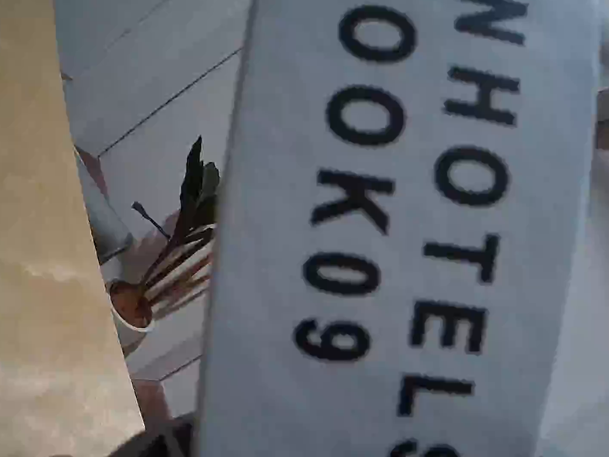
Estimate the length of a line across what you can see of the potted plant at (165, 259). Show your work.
Real size: about 66.8 cm
Opposite edges: (138, 341), (201, 155)
Size in pixels = sqrt((201 - 138)^2 + (341 - 155)^2) = 196 px
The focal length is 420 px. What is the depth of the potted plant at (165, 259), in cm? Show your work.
Distance = focal length * real size / size in pixels = 420 * 66.8 / 196 = 143.1 cm
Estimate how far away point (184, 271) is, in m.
1.460
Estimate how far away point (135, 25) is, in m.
1.991
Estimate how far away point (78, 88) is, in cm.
203.4
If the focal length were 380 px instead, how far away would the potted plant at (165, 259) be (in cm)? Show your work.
Distance = focal length * real size / size in pixels = 380 * 66.8 / 196 = 129.5 cm
